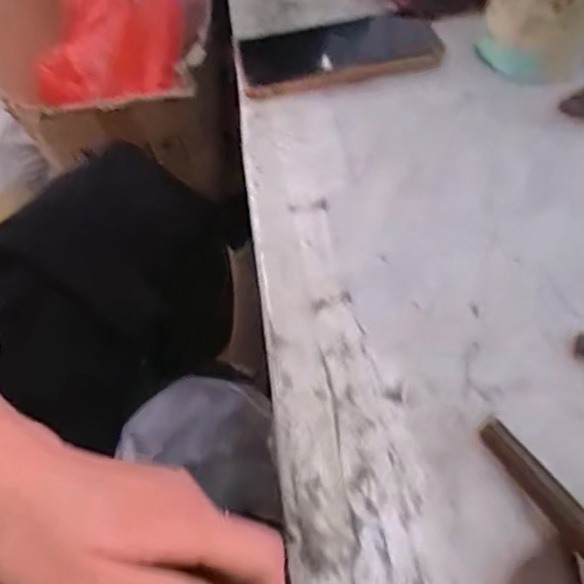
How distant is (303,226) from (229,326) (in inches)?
7.69

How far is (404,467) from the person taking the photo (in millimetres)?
260

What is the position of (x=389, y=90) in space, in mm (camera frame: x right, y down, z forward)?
(76, -159, 419)

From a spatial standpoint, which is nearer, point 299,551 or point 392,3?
point 299,551

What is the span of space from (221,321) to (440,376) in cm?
26.8

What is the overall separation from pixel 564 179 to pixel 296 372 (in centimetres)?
21.8

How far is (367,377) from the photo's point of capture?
0.946ft

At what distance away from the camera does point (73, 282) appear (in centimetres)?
46.4

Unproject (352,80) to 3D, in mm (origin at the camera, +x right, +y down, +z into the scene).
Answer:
(49, -170, 428)

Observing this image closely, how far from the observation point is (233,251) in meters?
0.49

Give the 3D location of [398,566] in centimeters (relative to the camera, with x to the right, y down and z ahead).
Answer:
(4.6, 11.8, 23.9)

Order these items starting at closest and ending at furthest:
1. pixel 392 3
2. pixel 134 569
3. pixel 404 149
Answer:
pixel 134 569 → pixel 404 149 → pixel 392 3

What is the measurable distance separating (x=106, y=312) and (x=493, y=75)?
381mm

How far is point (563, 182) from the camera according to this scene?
349 mm

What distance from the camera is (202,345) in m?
0.52

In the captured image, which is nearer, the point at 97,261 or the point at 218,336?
the point at 97,261

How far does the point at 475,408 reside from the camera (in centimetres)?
27.7

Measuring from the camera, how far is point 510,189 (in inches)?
13.80

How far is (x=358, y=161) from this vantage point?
0.37 meters

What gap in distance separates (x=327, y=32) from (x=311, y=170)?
160 millimetres

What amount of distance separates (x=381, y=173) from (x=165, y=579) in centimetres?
27.3

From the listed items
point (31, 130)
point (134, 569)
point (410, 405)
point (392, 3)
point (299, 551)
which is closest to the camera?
point (134, 569)

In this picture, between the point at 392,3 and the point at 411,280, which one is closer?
the point at 411,280
